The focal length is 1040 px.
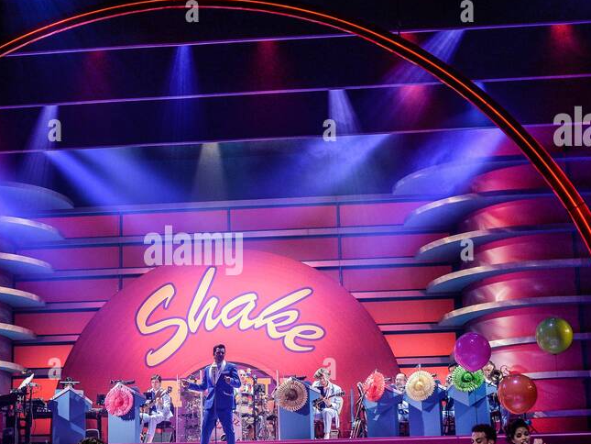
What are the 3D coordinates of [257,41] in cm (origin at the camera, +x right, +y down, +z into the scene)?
(-45, -205, 1200)

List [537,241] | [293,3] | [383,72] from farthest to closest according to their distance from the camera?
1. [537,241]
2. [383,72]
3. [293,3]

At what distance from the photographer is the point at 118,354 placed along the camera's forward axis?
1657cm

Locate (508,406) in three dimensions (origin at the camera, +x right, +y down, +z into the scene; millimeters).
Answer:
(2383, 2083, 11848)

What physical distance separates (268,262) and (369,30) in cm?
746

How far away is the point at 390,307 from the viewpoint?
59.4 ft

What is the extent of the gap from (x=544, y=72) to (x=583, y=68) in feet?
1.35

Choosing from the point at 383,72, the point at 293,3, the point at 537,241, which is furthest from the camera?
the point at 537,241

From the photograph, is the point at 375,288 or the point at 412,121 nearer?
the point at 412,121

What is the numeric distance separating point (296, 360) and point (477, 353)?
3.82 m

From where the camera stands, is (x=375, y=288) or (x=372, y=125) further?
(x=375, y=288)

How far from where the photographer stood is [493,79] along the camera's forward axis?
11972 millimetres

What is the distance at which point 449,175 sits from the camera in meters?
16.8

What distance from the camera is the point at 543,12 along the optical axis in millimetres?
11459

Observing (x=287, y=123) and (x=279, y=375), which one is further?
(x=279, y=375)

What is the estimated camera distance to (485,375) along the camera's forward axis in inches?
551

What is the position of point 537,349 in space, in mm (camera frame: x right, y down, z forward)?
(3510, 1862, 15453)

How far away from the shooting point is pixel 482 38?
1203 cm

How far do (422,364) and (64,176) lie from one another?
22.5ft

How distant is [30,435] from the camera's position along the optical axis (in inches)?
552

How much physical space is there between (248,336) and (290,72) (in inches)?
239

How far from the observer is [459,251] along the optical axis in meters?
17.4

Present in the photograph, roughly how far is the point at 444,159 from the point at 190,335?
491cm
